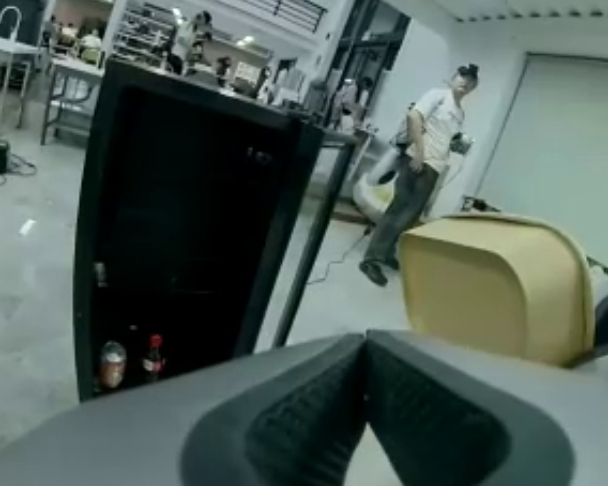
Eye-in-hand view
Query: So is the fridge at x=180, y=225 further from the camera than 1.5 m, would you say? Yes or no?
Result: no
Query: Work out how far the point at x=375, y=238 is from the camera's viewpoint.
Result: about 2.64 m
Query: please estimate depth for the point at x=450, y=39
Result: about 3.42 m
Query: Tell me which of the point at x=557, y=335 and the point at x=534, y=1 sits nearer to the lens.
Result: the point at x=557, y=335
